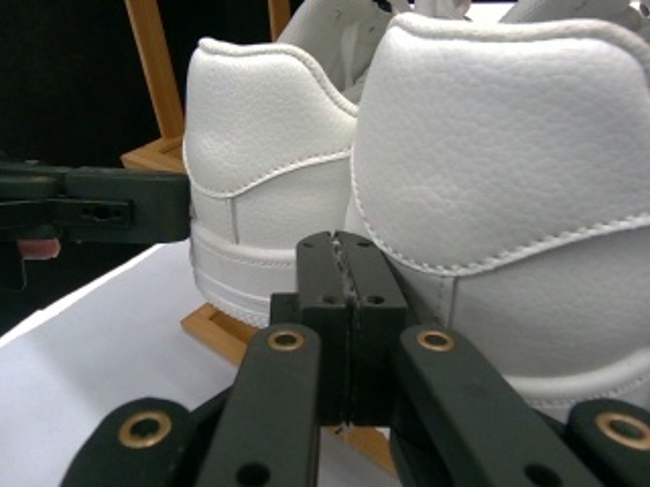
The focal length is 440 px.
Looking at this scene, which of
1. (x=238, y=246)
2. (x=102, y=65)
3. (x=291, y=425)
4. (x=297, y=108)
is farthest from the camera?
(x=102, y=65)

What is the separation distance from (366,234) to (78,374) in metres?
0.40

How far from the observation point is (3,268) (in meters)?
0.17

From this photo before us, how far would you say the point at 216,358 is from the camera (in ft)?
1.32

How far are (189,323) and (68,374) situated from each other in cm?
12.1

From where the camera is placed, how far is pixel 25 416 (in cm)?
36.7

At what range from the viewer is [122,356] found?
1.357 ft

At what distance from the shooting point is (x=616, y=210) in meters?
0.09

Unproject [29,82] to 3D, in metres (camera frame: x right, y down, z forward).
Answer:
(-0.708, -0.388, 1.005)

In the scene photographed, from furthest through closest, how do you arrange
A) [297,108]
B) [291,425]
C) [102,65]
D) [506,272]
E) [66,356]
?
[102,65] > [66,356] > [297,108] > [506,272] > [291,425]

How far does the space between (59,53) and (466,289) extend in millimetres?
1251

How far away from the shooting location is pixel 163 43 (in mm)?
323

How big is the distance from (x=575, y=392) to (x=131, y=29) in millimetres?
1329

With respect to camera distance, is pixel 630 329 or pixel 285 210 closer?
pixel 630 329

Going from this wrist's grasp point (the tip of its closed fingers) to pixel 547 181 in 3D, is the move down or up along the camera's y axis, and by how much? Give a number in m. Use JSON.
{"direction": "up", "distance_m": 0.019}

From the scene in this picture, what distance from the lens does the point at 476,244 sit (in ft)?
0.27

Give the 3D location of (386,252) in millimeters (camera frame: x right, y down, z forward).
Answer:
(14, 2, 101)

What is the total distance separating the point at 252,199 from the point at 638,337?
114 mm

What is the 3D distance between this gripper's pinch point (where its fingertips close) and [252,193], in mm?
53

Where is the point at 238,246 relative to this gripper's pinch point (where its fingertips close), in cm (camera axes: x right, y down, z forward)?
(-3.3, -0.5, 4.9)

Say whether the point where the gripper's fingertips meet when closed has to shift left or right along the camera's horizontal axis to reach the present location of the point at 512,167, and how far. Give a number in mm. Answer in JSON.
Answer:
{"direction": "right", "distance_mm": 37}

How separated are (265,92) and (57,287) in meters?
1.33

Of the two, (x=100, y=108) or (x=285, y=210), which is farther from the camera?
(x=100, y=108)

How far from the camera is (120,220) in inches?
6.90

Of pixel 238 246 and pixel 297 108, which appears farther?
pixel 238 246

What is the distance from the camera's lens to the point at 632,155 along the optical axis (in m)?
0.09

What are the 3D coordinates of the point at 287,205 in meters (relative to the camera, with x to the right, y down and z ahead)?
(-0.013, -0.013, 0.152)
